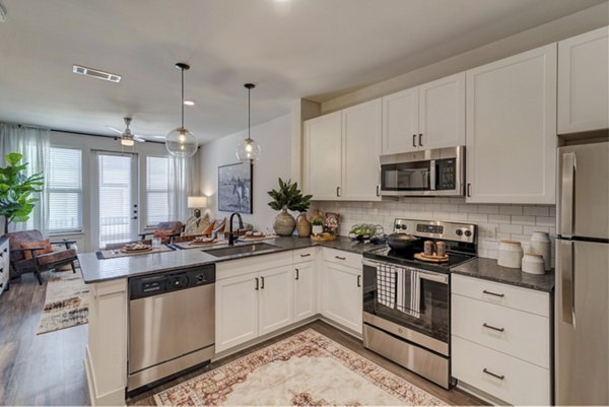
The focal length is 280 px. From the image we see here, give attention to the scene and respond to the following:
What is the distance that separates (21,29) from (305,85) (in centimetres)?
249

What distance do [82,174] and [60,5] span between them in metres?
5.09

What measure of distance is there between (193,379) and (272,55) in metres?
2.85

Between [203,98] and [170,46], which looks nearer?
[170,46]

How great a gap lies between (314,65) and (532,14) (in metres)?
1.73

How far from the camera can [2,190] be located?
14.5 feet

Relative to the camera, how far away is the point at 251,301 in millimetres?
2582

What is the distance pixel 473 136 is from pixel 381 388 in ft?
6.82

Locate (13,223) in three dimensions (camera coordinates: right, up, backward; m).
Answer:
(-5.30, -0.37, -5.05)

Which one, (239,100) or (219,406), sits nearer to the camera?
(219,406)

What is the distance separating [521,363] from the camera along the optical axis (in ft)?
5.74

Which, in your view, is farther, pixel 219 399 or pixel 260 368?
pixel 260 368

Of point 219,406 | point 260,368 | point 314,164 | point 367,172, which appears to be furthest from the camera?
point 314,164

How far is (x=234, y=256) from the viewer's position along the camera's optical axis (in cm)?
245

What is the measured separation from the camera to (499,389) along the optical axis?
1836 mm

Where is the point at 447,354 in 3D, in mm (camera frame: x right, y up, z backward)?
(1057, -1121, -2057)

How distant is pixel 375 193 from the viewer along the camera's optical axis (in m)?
2.96

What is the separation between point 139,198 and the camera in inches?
258

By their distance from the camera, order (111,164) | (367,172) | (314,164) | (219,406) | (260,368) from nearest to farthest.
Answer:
(219,406), (260,368), (367,172), (314,164), (111,164)

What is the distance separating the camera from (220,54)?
2.55 m

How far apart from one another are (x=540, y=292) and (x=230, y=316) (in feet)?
7.42

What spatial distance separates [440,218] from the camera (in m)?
2.71

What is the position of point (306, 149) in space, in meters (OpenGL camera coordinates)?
(0.02, 0.73, -3.76)
